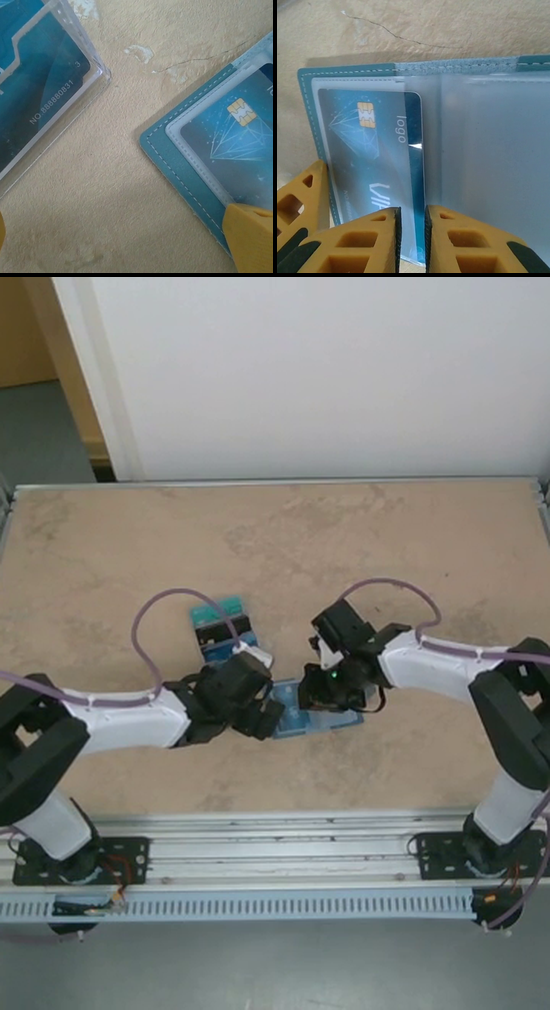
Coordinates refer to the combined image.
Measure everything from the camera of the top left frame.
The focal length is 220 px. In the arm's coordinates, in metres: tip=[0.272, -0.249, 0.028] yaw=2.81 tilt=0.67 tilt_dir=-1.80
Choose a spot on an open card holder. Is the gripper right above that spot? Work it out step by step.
Open card holder: at (179, 165)
Going straight down, the gripper lands at: (112, 212)
Gap right in the picture ≈ 0.031 m
Gap up in the picture ≈ 0.022 m
Picture right, in the arm's axes = (cos(yaw), sin(yaw)) = (cos(2.81), sin(2.81)) = (-0.946, 0.326)
Picture up, in the arm's axes = (-sin(yaw), cos(yaw)) = (-0.326, -0.946)
Move = gap right × picture right + gap up × picture up = 0.031 × (-0.946, 0.326) + 0.022 × (-0.326, -0.946) = (-0.036, -0.011) m
Target = tip + move = (0.272, -0.249) + (-0.036, -0.011) = (0.236, -0.260) m
Distance to move = √((-0.036)² + (-0.011)²) = 0.038 m
Lined up (within 0.02 m)? 0.038 ≥ 0.02, so no
